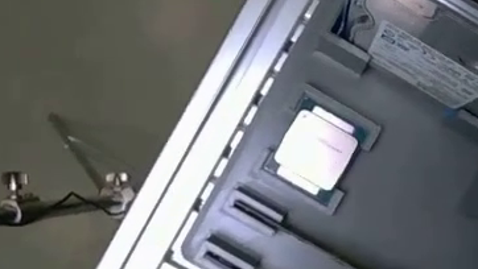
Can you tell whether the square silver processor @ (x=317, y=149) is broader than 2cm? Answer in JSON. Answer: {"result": true}
